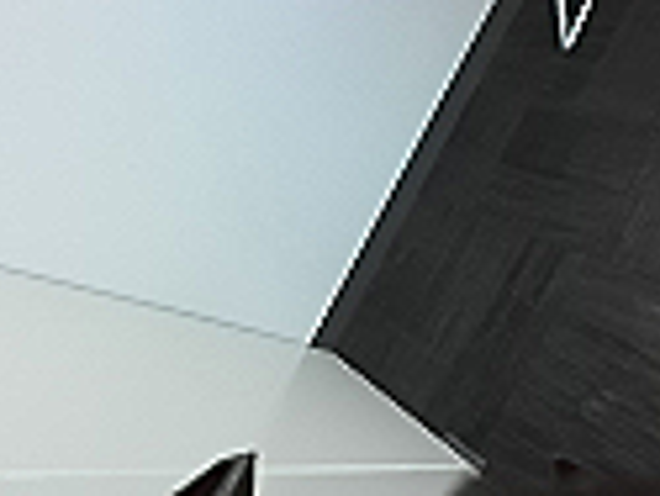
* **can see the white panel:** Yes.
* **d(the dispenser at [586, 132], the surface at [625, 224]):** No dispenser in view.
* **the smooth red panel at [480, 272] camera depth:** No smooth red panel visible.
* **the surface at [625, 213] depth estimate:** 39.4 in.
